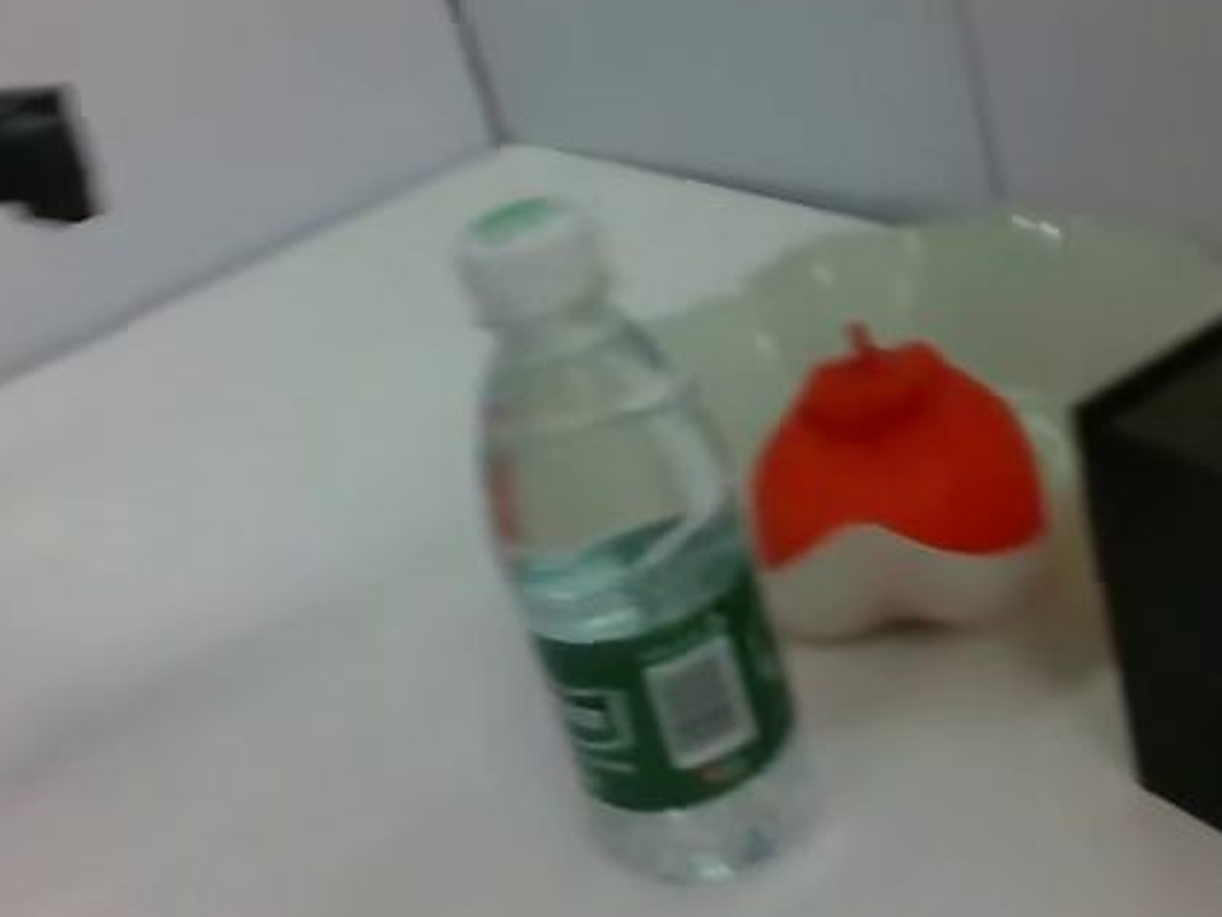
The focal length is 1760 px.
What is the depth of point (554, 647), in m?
0.422
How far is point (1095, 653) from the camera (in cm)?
48.9
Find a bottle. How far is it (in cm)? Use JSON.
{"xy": [618, 525], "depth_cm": 40.7}
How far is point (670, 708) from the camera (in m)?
0.422
